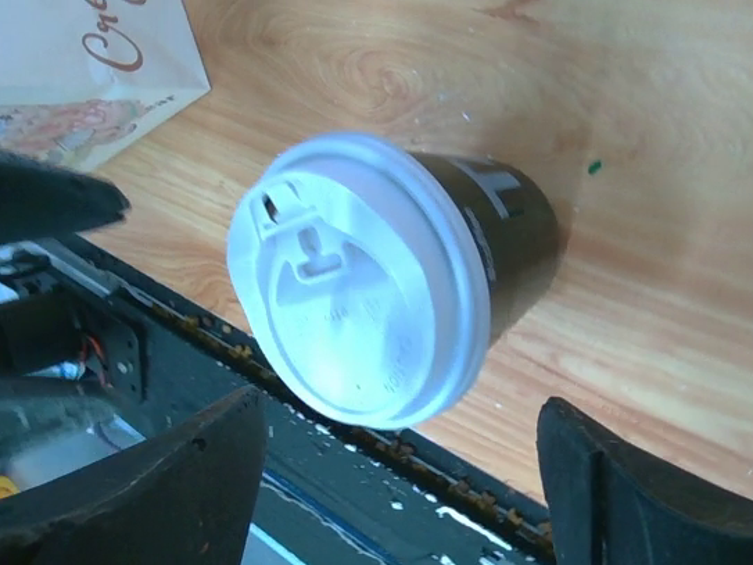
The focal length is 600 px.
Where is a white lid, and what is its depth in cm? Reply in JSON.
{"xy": [354, 265], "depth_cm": 16.1}
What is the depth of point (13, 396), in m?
0.130
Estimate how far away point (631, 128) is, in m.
0.209
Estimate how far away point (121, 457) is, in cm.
9.9
